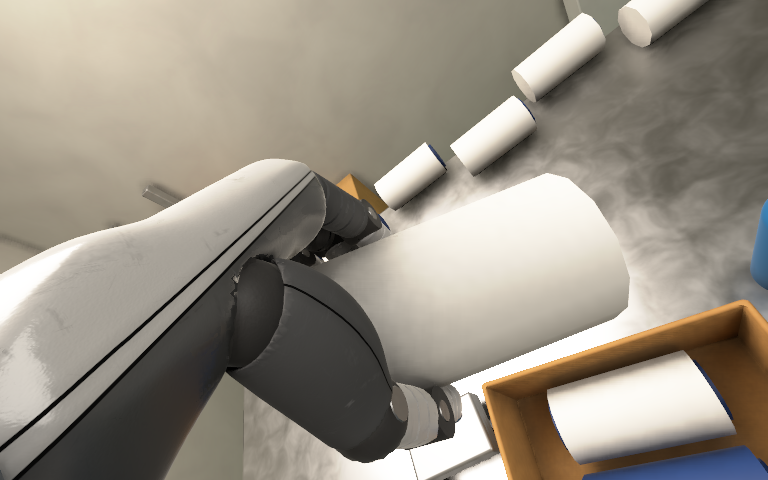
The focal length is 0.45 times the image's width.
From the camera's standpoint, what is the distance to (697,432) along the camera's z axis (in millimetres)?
376

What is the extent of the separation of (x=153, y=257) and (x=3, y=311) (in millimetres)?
25

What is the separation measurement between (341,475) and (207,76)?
1532mm

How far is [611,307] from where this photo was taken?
0.580 feet

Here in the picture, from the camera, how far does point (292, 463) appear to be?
2.528 feet

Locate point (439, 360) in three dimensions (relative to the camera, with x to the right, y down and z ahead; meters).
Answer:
(0.026, 0.057, 0.172)

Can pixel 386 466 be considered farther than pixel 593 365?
Yes

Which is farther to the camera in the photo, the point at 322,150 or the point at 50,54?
the point at 322,150

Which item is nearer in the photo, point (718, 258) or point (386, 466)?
point (718, 258)

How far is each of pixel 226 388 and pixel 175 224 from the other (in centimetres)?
249.4

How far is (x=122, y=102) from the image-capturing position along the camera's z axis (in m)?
1.48

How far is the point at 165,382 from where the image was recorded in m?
0.07

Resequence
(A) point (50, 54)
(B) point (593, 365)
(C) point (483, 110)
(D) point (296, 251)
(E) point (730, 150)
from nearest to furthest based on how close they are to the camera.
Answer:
(D) point (296, 251) → (B) point (593, 365) → (E) point (730, 150) → (A) point (50, 54) → (C) point (483, 110)

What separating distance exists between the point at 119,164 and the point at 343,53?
1138 mm

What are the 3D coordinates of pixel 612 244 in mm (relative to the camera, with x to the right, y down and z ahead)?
(105, 2, 166)

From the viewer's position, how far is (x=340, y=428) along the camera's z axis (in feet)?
0.38

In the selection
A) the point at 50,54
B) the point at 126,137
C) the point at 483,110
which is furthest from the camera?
the point at 483,110

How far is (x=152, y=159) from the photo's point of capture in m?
1.68

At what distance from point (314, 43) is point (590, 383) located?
1562 millimetres

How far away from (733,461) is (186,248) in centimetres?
51.0

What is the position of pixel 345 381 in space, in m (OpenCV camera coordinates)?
(-0.012, 0.043, 0.110)

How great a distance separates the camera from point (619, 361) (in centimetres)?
46.2

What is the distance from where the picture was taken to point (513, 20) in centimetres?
165.5
